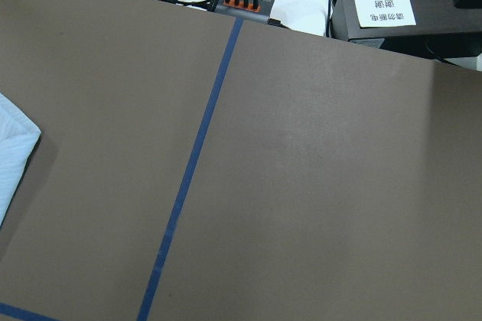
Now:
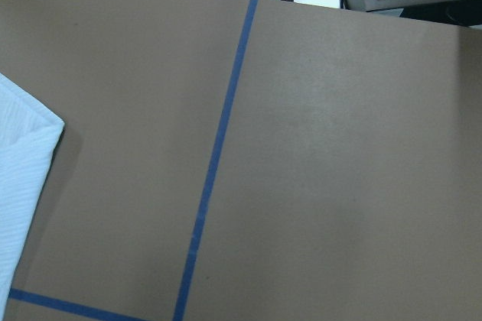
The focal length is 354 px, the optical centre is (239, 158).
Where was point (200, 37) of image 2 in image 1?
[182, 55]
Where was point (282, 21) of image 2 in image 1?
[264, 44]
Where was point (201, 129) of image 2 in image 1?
[176, 146]
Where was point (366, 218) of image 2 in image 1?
[330, 245]
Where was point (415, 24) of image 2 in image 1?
[393, 56]
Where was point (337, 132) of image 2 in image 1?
[309, 158]
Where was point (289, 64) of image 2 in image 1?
[268, 87]
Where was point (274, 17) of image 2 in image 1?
[256, 40]
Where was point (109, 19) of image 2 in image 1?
[94, 30]
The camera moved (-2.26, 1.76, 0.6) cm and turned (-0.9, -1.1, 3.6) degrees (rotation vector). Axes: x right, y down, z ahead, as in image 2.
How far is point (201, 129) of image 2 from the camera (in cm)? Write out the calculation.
Same point in image 1: (176, 146)
Lens distortion: small
With the camera's turn undone = (176, 146) rotated by (0.9, 1.1, -3.6) degrees = (182, 144)
Disparity in x = 182 − 201 = -19 px
Pixels from centre = 182 − 239 = -57 px
Depth = (focal length × move right − pixels from centre × move ahead) / disparity = (354 × (-2.26) − (-57) × 0.6) / (-19) = (-800.04 − (-34.2)) / (-19) = -765.84 / (-19) = 40.3 cm
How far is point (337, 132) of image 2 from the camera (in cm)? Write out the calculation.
Same point in image 1: (309, 158)
Lens distortion: small
With the camera's turn undone = (309, 158) rotated by (0.9, 1.1, -3.6) degrees = (316, 148)
Disparity in x = 316 − 337 = -21 px
Pixels from centre = 316 − 239 = 77 px
Depth = (focal length × move right − pixels from centre × move ahead) / disparity = (354 × (-2.26) − 77 × 0.6) / (-21) = (-800.04 − 46.2) / (-21) = -846.24 / (-21) = 40.3 cm
